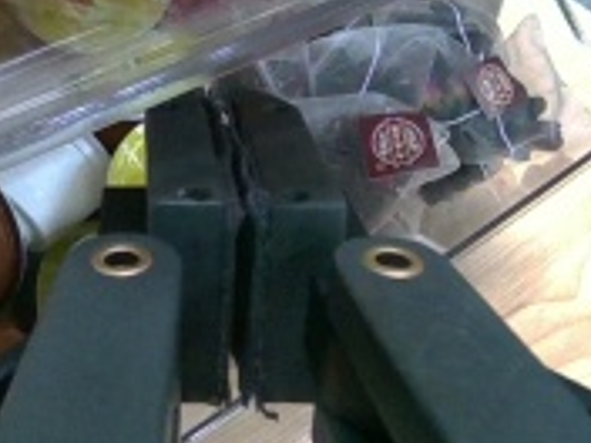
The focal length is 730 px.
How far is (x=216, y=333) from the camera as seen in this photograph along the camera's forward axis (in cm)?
8.9

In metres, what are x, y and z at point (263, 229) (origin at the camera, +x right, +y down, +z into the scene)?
(-0.004, 0.001, 0.087)

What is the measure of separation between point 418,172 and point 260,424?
10.5 cm

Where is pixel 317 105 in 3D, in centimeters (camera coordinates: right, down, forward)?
(0.6, -3.6, 22.7)

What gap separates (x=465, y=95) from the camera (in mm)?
271

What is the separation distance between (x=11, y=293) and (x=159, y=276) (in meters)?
0.131

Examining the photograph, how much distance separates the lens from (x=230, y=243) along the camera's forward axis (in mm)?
87

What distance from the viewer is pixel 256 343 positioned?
92mm

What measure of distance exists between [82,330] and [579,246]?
321mm

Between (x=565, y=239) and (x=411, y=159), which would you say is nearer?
(x=411, y=159)

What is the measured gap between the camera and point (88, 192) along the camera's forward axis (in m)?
0.198

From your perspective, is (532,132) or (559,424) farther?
(532,132)

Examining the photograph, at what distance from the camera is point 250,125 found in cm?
10.8

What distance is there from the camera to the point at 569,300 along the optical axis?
0.334 m

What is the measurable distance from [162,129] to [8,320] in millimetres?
103

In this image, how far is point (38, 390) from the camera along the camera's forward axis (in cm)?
5.9

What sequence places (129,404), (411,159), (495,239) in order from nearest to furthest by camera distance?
(129,404) → (411,159) → (495,239)

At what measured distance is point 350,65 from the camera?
245 mm

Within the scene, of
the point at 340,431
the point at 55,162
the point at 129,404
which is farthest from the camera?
the point at 55,162

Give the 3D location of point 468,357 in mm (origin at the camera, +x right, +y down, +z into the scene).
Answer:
(15, 12, 69)

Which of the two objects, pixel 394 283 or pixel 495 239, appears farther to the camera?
pixel 495 239

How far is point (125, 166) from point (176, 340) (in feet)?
0.409
